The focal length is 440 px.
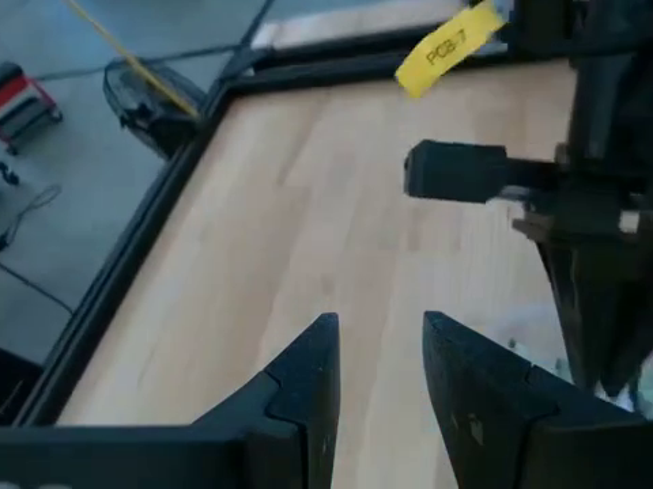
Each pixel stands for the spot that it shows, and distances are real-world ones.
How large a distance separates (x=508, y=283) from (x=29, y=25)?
4.938m

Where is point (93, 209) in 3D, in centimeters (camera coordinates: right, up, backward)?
(-110.1, 16.4, -209.7)

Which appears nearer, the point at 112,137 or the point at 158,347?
the point at 158,347

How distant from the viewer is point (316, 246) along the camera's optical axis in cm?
37.5

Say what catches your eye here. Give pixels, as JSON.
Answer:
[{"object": "yellow tag", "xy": [450, 49]}]

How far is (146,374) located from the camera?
0.351m

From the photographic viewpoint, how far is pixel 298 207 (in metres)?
0.410

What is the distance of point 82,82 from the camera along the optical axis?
3033mm

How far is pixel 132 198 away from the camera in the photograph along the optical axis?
203.9cm

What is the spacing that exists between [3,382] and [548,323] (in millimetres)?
1697

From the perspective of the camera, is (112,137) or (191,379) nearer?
(191,379)

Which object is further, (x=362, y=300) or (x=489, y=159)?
(x=362, y=300)

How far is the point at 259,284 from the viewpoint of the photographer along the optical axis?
370 millimetres

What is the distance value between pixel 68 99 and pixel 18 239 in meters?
1.241

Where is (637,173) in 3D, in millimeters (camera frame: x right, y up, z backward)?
(104, 24, -143)

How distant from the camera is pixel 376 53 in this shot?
50.9cm

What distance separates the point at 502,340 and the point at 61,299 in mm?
1921

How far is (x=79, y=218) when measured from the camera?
6.850 feet
